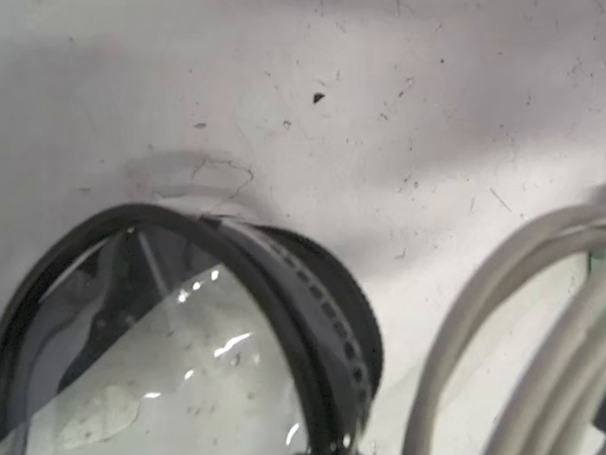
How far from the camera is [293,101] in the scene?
148mm

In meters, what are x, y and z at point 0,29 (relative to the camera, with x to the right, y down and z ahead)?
(-0.059, -0.037, 0.114)

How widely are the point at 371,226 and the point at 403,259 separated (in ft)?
0.053

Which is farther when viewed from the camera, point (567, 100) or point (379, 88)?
point (567, 100)

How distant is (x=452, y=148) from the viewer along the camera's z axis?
0.178 meters

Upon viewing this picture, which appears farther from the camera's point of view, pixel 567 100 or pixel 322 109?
pixel 567 100

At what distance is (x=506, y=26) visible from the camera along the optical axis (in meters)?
0.181

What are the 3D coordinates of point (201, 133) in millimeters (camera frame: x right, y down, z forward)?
(-24, -21, 138)

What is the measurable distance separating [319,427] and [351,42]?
0.332 ft

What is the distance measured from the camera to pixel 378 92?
0.527 feet

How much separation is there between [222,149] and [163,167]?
0.015 metres

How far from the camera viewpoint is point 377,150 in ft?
0.538

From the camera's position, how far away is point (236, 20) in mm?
137

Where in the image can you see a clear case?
[145,410]

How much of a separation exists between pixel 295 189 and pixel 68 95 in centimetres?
5.8

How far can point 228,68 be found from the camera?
13.8 cm

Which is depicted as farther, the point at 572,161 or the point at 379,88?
the point at 572,161

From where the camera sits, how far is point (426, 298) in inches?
7.19
